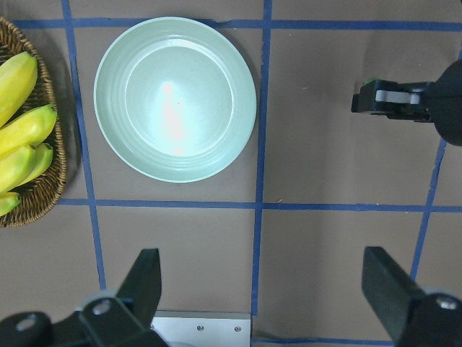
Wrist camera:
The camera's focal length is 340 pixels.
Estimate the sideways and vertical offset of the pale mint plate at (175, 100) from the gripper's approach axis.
9.5 centimeters left, 7.2 centimeters up
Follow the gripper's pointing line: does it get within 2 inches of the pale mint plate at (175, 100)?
Nope
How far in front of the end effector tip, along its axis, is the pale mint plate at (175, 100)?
28.7 centimeters
